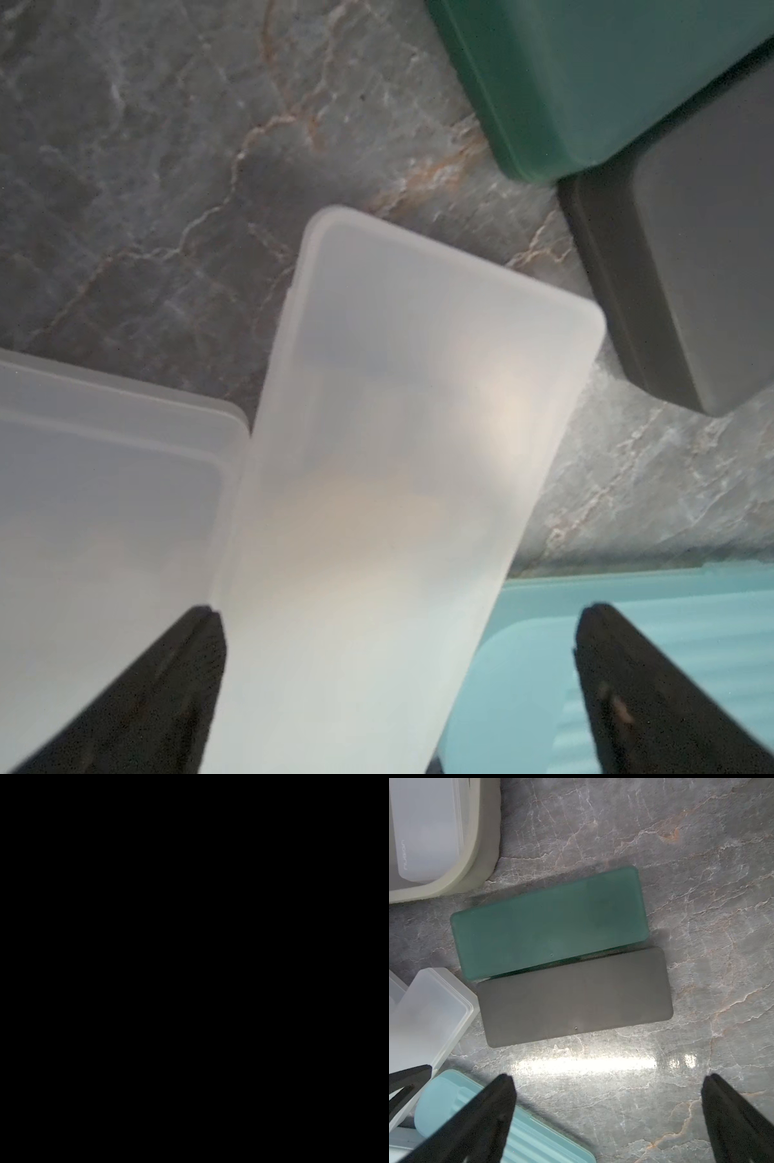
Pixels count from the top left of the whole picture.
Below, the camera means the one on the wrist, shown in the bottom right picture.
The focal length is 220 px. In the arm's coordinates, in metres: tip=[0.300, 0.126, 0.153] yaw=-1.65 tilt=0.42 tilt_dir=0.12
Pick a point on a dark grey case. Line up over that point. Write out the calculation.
Dark grey case: at (576, 997)
Going straight down, the gripper lands at: (616, 1016)
Error right in the picture ~ -0.038 m
Error up in the picture ~ 0.016 m
Picture right, in the arm's axes = (cos(yaw), sin(yaw)) = (cos(-1.65), sin(-1.65)) = (-0.079, -0.997)
Picture up, in the arm's axes = (-sin(yaw), cos(yaw)) = (0.997, -0.079)
Move = error right * picture right + error up * picture up = -0.038 * (-0.079, -0.997) + 0.016 * (0.997, -0.079) = (0.019, 0.037) m
Goal = tip + move = (0.300, 0.126) + (0.019, 0.037) = (0.319, 0.163) m
Distance to move = sqrt(0.019**2 + 0.037**2) = 0.042 m
Lined up before the move (within 0.02 m)? 0.042 >= 0.02, so no
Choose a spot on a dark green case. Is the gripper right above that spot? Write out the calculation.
Dark green case: at (549, 924)
Going straight down, the gripper lands at: (616, 1016)
Error right in the picture ~ -0.065 m
Error up in the picture ~ 0.082 m
Picture right, in the arm's axes = (cos(yaw), sin(yaw)) = (cos(-1.65), sin(-1.65)) = (-0.079, -0.997)
Picture up, in the arm's axes = (-sin(yaw), cos(yaw)) = (0.997, -0.079)
Move = error right * picture right + error up * picture up = -0.065 * (-0.079, -0.997) + 0.082 * (0.997, -0.079) = (0.087, 0.058) m
Goal = tip + move = (0.300, 0.126) + (0.087, 0.058) = (0.387, 0.184) m
Distance to move = sqrt(0.087**2 + 0.058**2) = 0.105 m
Lined up (within 0.02 m)? 0.105 >= 0.02, so no
